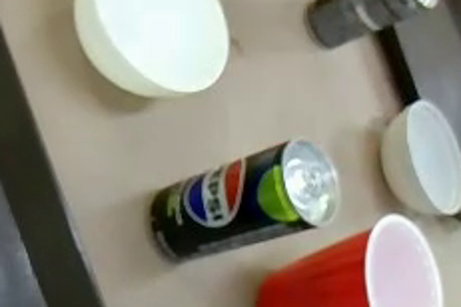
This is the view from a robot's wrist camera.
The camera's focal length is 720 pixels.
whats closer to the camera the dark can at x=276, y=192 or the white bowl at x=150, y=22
the dark can
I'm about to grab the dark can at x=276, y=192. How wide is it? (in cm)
about 4.9 cm
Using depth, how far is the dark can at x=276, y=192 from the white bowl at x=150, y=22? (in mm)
about 159 mm
